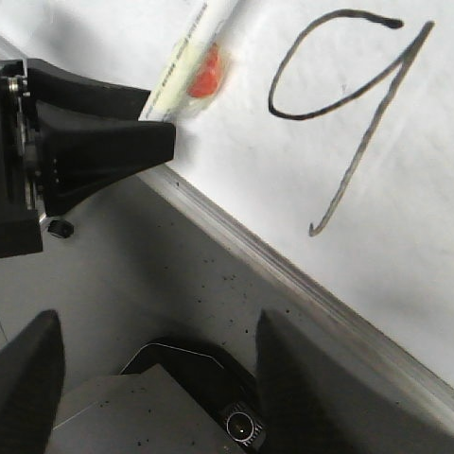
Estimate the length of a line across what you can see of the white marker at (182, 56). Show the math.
True span ≈ 1.4 cm
Edge pixels: (174, 51), (199, 65)
Span in pixels = sqrt((199 - 174)^2 + (65 - 51)^2) = 29 px
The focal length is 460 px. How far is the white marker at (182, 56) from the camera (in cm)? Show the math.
Depth = focal length * true span / span in pixels = 460 * 1.4 / 29 = 22.2 cm
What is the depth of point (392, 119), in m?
0.184
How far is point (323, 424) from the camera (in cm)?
7.1
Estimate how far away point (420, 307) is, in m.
0.204
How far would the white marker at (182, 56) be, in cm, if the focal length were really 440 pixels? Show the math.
Depth = focal length * true span / span in pixels = 440 * 1.4 / 29 = 21.2 cm
